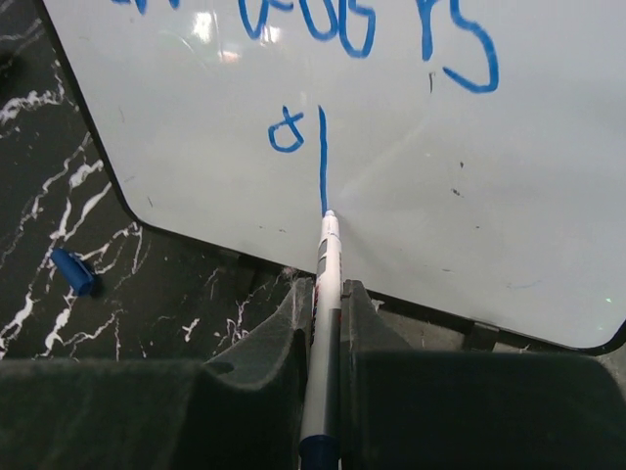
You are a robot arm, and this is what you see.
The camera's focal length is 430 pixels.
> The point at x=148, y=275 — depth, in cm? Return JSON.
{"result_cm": 30.9}
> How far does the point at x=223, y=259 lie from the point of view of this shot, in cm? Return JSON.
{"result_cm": 29.7}
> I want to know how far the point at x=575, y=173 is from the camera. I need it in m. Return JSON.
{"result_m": 0.153}
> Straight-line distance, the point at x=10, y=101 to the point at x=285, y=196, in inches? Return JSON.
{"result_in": 12.5}
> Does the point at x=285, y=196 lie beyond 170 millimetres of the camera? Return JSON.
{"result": true}
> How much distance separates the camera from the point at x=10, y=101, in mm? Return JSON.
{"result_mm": 394}
